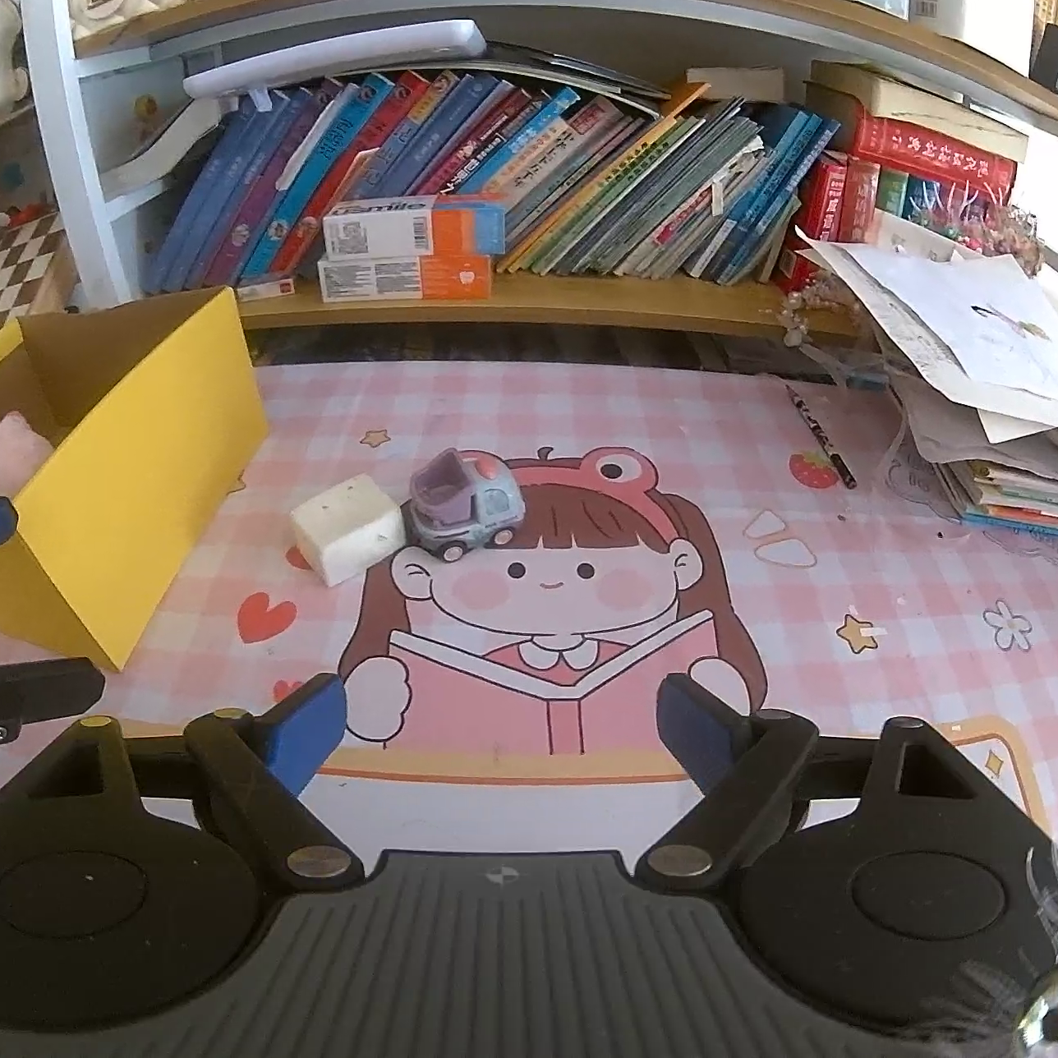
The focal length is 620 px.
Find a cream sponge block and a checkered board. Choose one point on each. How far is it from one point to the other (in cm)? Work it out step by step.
Cream sponge block: pixel (348, 526), depth ≈ 31.3 cm
Checkered board: pixel (9, 278), depth ≈ 42.4 cm
Gap across the image ≈ 48.2 cm
Depth gap = 42.4 - 31.3 = 11.1 cm
Total distance = √(gap across the image² + depth gap²) = √(48.2² + 11.1²) = 49.5 cm
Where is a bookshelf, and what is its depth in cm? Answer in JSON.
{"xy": [519, 295], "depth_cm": 48.5}
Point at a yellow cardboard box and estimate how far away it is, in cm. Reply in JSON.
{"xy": [132, 476], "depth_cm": 27.9}
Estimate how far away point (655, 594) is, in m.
0.315
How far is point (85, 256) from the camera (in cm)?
40.9
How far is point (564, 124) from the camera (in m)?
0.417
